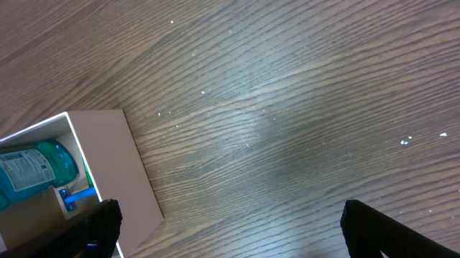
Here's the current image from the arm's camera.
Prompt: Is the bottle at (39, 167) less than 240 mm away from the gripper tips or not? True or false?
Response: false

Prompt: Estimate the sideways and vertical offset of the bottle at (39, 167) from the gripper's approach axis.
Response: left by 276 mm / down by 120 mm

